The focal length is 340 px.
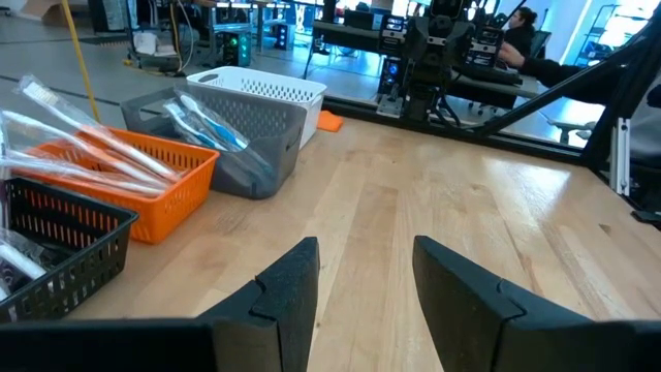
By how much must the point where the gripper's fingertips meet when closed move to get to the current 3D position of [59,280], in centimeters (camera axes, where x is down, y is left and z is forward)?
(3.9, 18.4, 10.1)

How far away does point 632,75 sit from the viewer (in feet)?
1.927

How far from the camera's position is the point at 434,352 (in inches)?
9.87

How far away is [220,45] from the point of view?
4624mm

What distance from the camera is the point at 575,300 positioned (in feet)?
1.055

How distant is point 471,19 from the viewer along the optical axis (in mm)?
537

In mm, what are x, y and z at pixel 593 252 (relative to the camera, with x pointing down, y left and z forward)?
(76, -314, 399)

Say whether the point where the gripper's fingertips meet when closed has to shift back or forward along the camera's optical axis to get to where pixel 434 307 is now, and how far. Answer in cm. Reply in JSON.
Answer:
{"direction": "back", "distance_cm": 2.1}

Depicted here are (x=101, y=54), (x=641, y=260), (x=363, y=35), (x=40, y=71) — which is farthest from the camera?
(x=101, y=54)

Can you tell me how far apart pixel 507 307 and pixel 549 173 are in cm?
66.7

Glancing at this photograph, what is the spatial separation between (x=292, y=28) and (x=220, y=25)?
128.2 centimetres

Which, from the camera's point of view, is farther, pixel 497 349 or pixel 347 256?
pixel 347 256

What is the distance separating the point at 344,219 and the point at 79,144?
0.287m

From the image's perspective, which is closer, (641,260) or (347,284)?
(347,284)

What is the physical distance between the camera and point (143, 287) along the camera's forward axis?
0.264 m

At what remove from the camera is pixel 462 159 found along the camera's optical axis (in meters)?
0.609

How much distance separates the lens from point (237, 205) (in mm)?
383

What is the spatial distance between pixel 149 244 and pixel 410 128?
56.3 centimetres

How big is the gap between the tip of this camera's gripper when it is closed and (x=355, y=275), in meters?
0.210

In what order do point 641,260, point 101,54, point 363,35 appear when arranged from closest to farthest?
point 641,260 → point 363,35 → point 101,54

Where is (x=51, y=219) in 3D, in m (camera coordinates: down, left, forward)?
(0.025, 0.236, 0.277)

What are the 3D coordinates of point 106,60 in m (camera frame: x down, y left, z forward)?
(-1.623, 2.846, 4.163)

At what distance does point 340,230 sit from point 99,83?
401.7cm

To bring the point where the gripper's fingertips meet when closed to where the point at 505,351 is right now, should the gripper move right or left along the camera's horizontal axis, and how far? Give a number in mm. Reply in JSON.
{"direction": "right", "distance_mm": 20}

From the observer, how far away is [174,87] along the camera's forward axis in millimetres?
468

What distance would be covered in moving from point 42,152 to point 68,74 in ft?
13.684

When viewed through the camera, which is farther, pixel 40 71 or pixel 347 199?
pixel 40 71
